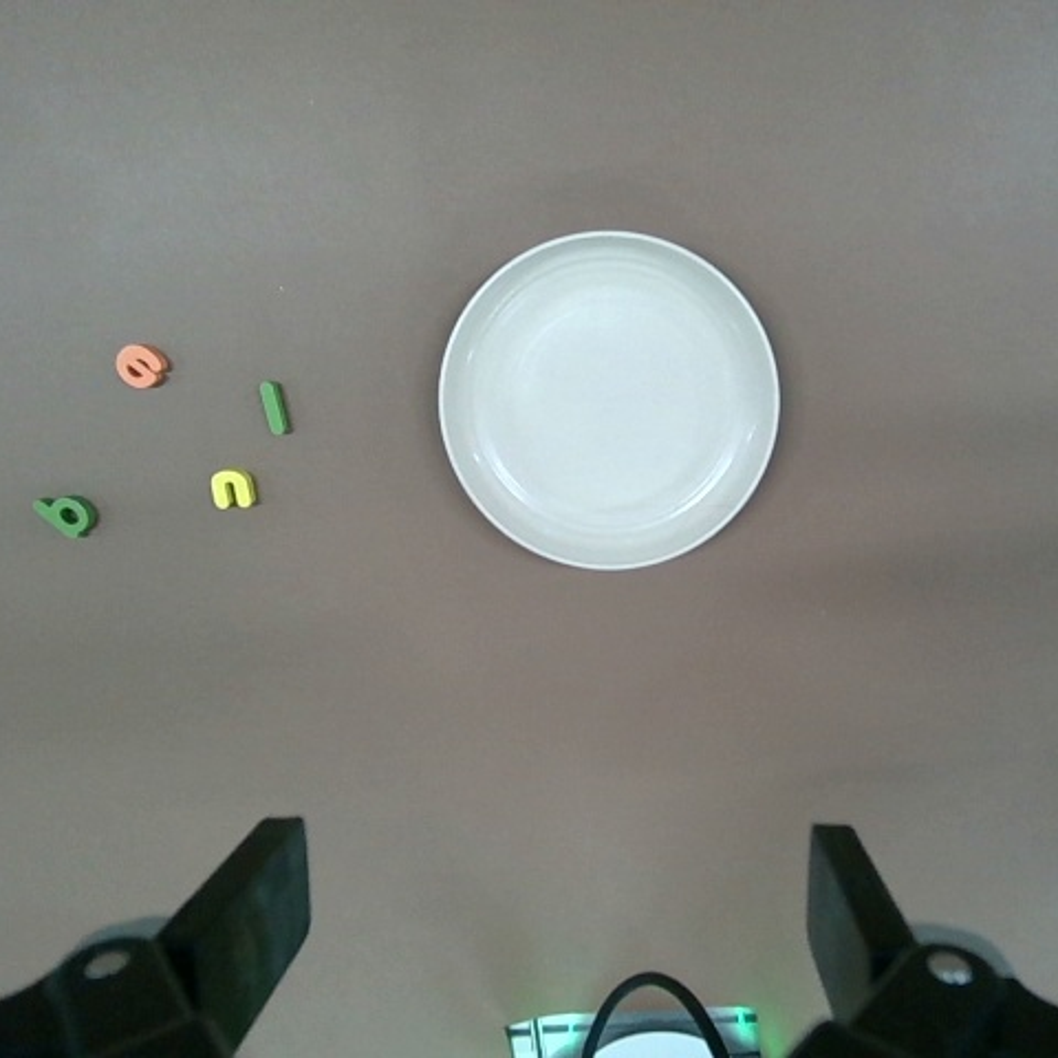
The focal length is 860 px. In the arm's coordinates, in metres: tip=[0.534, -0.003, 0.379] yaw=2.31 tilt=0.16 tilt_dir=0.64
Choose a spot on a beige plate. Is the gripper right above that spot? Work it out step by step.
Beige plate: at (609, 402)
Spot straight below the gripper: (608, 460)
Error right in the picture ~ 0.001 m
Error up in the picture ~ 0.037 m
Picture right, in the arm's axes = (cos(yaw), sin(yaw)) = (cos(2.31), sin(2.31)) = (-0.674, 0.739)
Picture up, in the arm's axes = (-sin(yaw), cos(yaw)) = (-0.739, -0.674)
Move = error right * picture right + error up * picture up = 0.001 * (-0.674, 0.739) + 0.037 * (-0.739, -0.674) = (-0.028, -0.024) m
New position = tip + move = (0.534, -0.003) + (-0.028, -0.024) = (0.506, -0.027) m
Distance to move = sqrt((-0.028)**2 + (-0.024)**2) = 0.037 m
Lined up (within 0.02 m)? 0.037 >= 0.02, so no
